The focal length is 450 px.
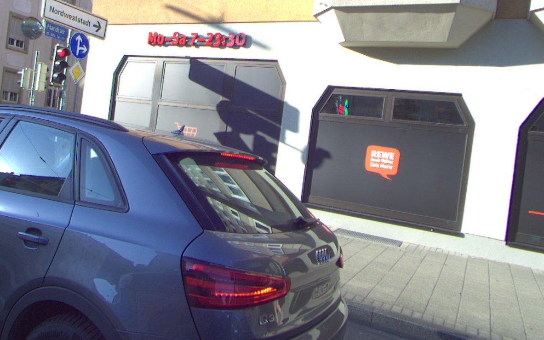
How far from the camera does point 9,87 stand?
26845 millimetres

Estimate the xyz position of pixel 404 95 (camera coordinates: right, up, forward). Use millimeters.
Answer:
(2498, 1394, 9035)

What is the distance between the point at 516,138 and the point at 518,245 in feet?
5.74

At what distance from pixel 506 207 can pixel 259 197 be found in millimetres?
7037

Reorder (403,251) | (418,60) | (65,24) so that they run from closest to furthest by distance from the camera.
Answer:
(403,251), (418,60), (65,24)

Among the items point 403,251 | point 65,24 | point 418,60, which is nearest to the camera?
point 403,251

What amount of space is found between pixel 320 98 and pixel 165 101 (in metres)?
3.93

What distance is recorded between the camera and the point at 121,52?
11604 millimetres

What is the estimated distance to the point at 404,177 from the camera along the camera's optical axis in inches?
356

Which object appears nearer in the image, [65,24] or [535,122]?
[535,122]

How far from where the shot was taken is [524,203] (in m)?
8.36

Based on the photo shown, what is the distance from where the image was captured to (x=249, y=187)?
2636 millimetres

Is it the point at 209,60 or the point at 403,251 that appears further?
the point at 209,60

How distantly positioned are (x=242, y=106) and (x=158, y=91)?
2.38 meters

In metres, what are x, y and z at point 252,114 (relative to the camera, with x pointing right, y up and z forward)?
(-0.45, 1.20, 10.21)

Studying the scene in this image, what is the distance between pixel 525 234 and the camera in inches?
327

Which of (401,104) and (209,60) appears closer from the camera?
(401,104)

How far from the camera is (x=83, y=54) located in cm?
1002

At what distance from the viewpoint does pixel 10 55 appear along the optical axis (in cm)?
2631

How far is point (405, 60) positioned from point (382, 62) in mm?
406

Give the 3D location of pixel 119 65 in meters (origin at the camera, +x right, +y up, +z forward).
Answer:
(-4.09, 2.69, 11.64)

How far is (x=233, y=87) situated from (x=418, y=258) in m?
5.21

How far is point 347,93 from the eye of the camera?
944 cm
